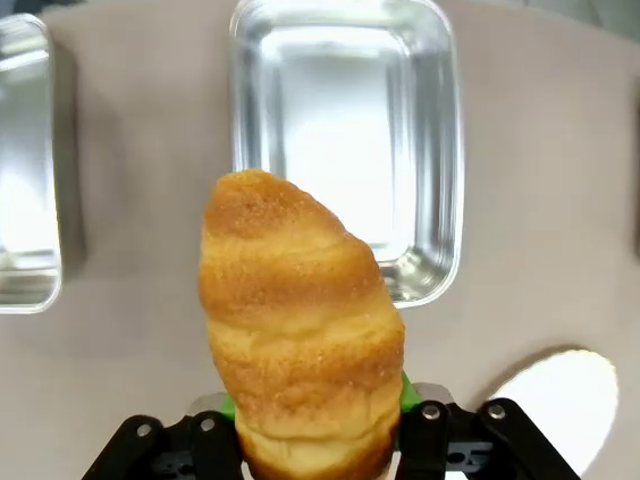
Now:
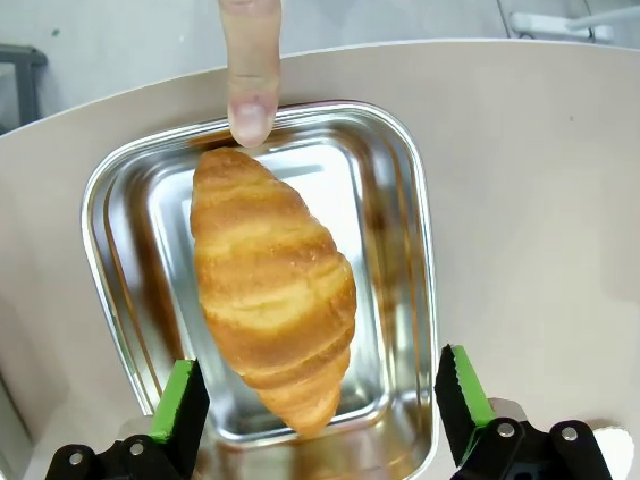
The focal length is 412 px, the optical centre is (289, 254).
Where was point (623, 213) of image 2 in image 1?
[604, 155]
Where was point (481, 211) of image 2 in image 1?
[491, 115]
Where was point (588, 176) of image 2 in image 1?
[574, 115]
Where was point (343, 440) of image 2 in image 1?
hidden
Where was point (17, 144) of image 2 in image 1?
[163, 1]
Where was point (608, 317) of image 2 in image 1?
[593, 241]
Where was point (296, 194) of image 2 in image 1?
moved
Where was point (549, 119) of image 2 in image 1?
[544, 66]
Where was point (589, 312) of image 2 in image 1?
[576, 229]
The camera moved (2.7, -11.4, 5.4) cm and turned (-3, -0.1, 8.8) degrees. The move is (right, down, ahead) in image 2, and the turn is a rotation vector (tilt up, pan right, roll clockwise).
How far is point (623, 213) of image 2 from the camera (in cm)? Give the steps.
Same point in image 1: (604, 155)
Lens distortion: too large to triangulate
Depth ≈ 21.7 cm
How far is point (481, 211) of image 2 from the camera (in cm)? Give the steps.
Same point in image 1: (491, 115)
Lens distortion: too large to triangulate
Depth ≈ 20.6 cm
